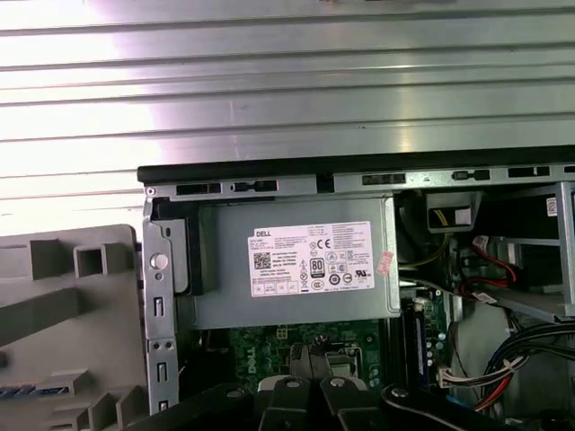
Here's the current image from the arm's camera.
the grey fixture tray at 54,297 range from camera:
33.4 cm
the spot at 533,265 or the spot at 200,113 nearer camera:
the spot at 533,265
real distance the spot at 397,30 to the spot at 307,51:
10.2 cm
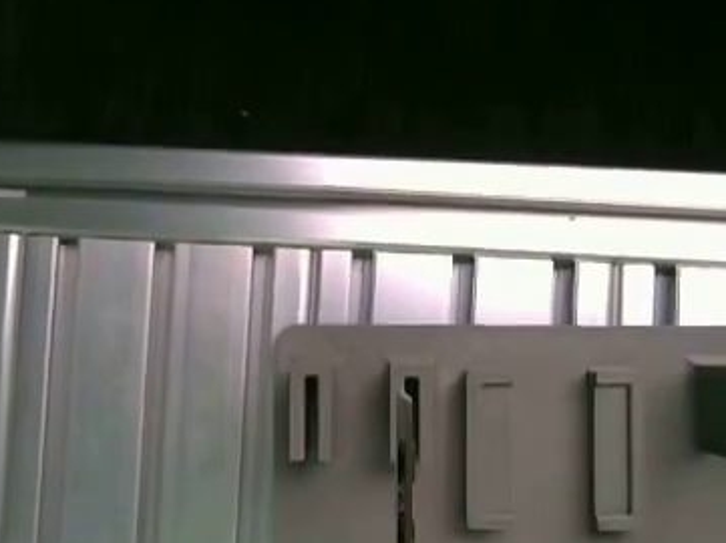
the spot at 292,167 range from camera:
31.9 cm
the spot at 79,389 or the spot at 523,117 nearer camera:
the spot at 79,389
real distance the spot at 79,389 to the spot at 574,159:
90.1 cm
